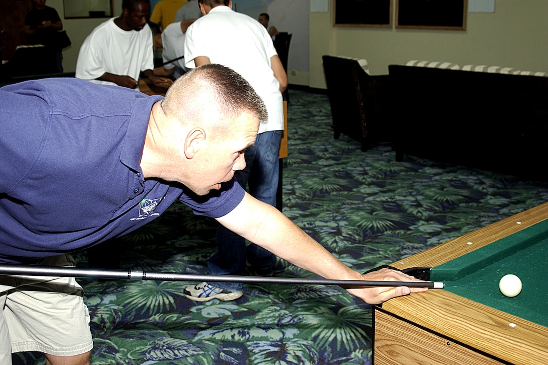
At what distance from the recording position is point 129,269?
3.42 metres

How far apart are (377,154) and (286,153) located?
2.73 meters

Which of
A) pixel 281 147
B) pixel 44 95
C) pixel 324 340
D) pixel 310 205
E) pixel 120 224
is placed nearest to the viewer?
pixel 44 95

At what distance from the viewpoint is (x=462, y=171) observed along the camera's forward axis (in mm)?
5586

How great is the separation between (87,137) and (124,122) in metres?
0.10

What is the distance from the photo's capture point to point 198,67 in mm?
1421

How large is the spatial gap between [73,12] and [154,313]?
10037 millimetres

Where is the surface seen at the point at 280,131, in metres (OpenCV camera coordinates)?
(0.03, -0.27, 3.11)

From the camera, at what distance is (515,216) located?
2086mm

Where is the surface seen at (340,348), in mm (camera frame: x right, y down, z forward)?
(299, 742, 2586)

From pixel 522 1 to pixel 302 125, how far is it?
3.20 meters

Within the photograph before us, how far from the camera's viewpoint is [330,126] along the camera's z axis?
7.79 metres

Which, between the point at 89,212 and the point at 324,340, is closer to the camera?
the point at 89,212

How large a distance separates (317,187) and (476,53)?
4.18 meters

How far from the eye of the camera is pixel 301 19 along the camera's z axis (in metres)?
10.7

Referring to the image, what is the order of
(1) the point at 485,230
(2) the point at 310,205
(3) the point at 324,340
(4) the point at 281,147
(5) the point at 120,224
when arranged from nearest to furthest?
(5) the point at 120,224
(1) the point at 485,230
(3) the point at 324,340
(4) the point at 281,147
(2) the point at 310,205

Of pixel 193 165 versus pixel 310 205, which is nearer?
pixel 193 165

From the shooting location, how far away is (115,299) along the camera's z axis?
3.05 metres

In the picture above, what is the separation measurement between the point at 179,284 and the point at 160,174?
1.95 meters

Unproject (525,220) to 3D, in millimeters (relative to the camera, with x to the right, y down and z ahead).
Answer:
(889, 134, 2045)

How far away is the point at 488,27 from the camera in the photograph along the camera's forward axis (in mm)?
7738

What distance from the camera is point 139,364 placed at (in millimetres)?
2461
